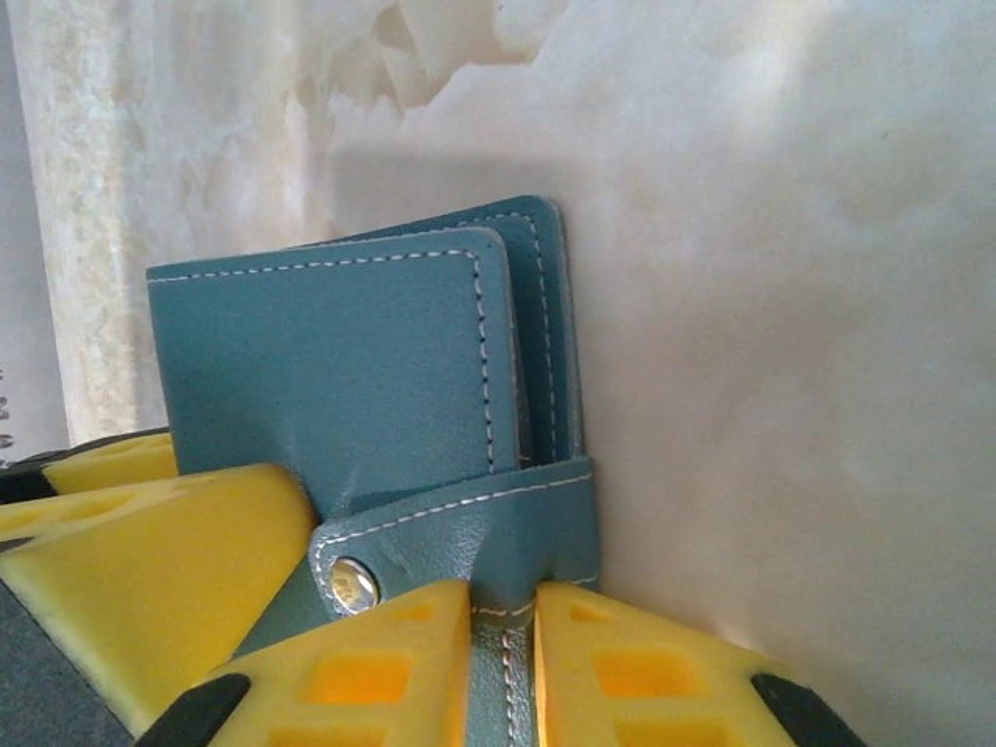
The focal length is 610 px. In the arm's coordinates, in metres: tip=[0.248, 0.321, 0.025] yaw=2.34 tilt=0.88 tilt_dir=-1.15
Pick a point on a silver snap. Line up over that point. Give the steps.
Silver snap: at (354, 584)
Spot straight below the gripper: (502, 611)
Gap right in the image: about -0.021 m
Gap up in the image: about 0.001 m
Image right, in the arm's axes = (cos(yaw), sin(yaw)) = (cos(2.34), sin(2.34)) = (-0.696, 0.718)
Image up, in the arm's axes = (-sin(yaw), cos(yaw)) = (-0.718, -0.696)
Move = gap right * image right + gap up * image up = -0.021 * (-0.696, 0.718) + 0.001 * (-0.718, -0.696) = (0.014, -0.016) m
Goal = tip + move = (0.248, 0.321) + (0.014, -0.016) = (0.262, 0.305) m
Distance to move = sqrt(0.014^2 + (-0.016)^2) = 0.021 m
Lined up already (within 0.02 m)? 0.021 >= 0.02, so no
